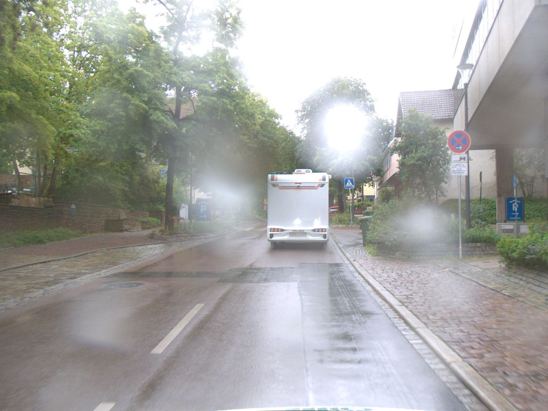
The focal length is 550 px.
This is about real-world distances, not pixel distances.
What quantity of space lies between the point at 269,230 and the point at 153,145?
1051 cm

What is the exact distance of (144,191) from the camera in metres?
35.7

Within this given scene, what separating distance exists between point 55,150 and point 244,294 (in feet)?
42.9

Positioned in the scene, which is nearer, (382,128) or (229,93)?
(229,93)

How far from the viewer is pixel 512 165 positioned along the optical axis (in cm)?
3862

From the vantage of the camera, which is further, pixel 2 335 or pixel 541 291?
pixel 541 291

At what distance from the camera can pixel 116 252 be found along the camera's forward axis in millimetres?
19645

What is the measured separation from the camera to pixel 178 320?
7602mm

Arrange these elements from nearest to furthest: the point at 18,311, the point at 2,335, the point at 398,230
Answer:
the point at 2,335, the point at 18,311, the point at 398,230

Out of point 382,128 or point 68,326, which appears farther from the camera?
point 382,128

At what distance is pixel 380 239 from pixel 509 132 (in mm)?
17317

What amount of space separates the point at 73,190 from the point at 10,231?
36.9 ft

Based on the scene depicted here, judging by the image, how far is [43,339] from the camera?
6675 mm

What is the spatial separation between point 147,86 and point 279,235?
8.04m

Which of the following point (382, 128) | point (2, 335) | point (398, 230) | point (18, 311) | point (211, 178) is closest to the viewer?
point (2, 335)

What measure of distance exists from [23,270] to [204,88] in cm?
1222

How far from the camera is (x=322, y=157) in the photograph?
4341cm

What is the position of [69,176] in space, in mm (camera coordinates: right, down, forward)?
(-11879, -1593, 32707)

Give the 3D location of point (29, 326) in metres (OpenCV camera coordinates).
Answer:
(-3.16, 1.50, 7.34)

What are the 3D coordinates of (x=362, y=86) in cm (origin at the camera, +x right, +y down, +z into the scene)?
(726, -924, 4481)

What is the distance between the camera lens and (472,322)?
7.00m

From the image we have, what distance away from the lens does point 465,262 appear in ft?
44.3

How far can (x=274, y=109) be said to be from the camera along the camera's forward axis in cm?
5313
